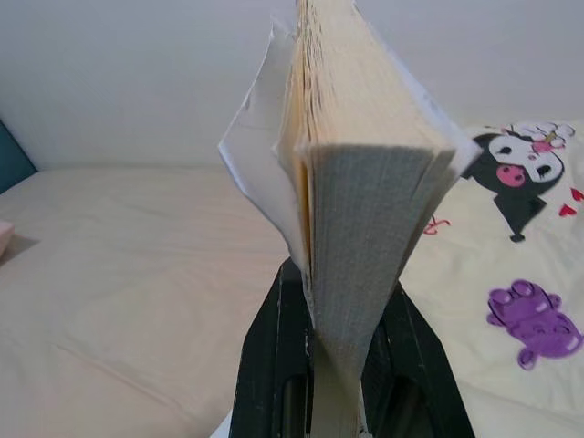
| depth reading for the book at (365, 173) (cm) | 6 |
| pixel (563, 280) z-depth (cm) | 44 |
| line length pixel (429, 246) to the book at (365, 173) (cm) | 51 |
| pixel (429, 246) depth (cm) | 53 |
| farther from camera (pixel (569, 270) vs pixel (546, 346)) | pixel (569, 270) |
| estimated depth of pixel (146, 224) (cm) | 86 |
